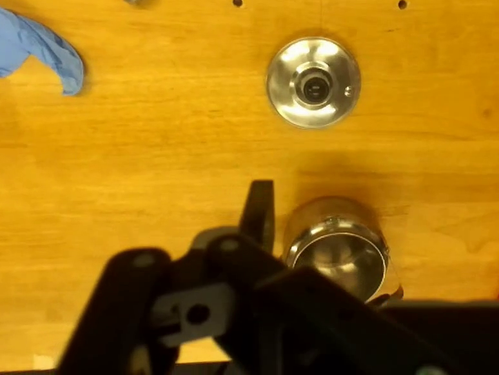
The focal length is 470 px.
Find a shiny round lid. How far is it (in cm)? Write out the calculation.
Pixel: (313, 79)
Endpoints: (266, 82), (360, 82)
Span in the image = 360 − 266 = 94 px
Physical span ≈ 9.3 cm
Distance from the camera = focal length × physical span ÷ span in the image = 470 × 9.3 ÷ 94 = 46.5 cm
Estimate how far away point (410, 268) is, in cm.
57.8
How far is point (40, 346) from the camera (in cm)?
59.0
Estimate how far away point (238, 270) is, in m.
0.105
